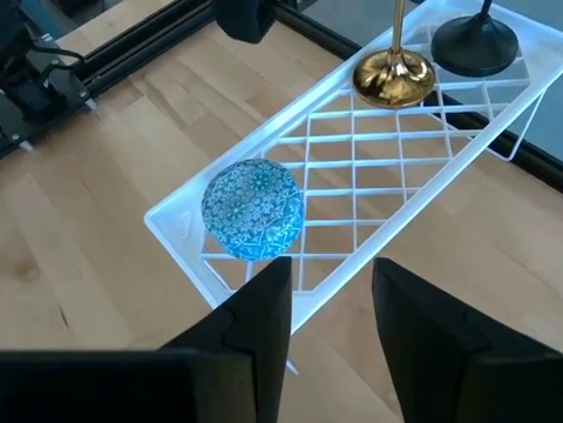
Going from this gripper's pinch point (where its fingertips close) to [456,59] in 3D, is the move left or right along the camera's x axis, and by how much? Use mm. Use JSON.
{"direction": "right", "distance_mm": 128}

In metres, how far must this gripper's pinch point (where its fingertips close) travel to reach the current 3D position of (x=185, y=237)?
0.186

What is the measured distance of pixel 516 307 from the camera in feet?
1.135

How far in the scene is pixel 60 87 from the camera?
57.3 cm

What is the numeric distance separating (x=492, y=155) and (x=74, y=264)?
0.503m

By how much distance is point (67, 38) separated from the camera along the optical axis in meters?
0.684

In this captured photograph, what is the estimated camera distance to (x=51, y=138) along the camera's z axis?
56.9 cm

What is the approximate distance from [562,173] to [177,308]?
43.6cm

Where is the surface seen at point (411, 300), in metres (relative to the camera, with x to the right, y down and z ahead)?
(0.027, 0.018, 0.077)

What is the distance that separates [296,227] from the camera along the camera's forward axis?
232 mm

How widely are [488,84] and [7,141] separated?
608mm

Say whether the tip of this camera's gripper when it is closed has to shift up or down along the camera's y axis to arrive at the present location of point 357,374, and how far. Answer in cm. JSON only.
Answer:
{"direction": "down", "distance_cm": 13.1}

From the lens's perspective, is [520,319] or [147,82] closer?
[520,319]

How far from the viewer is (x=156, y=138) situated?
0.534 meters

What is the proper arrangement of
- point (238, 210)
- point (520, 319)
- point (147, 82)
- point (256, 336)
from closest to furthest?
1. point (256, 336)
2. point (238, 210)
3. point (520, 319)
4. point (147, 82)

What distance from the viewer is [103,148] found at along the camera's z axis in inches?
21.28

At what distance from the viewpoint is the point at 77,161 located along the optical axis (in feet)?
1.759

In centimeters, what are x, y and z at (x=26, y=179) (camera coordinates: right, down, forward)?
(-34.9, -4.4, 53.6)

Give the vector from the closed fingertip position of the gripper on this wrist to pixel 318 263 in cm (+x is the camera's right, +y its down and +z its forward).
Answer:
(2.3, 3.7, 29.3)

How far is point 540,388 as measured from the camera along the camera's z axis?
4.2cm

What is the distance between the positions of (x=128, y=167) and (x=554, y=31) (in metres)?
0.489

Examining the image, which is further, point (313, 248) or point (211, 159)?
point (211, 159)

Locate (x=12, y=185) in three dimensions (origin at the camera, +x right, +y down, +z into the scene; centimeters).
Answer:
(-36.7, -3.6, 53.6)

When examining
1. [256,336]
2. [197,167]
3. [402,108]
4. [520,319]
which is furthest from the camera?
[197,167]

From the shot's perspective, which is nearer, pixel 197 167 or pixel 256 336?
pixel 256 336

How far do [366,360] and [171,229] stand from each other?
213 millimetres

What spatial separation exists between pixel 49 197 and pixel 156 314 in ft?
0.780
